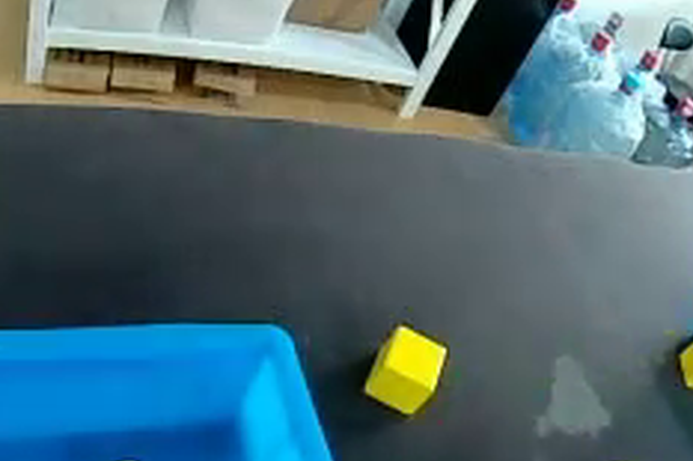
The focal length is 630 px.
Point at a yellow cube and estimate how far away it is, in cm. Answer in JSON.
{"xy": [405, 376], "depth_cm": 31.7}
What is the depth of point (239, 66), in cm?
162.7
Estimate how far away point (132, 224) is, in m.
0.347
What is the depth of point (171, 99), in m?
1.549
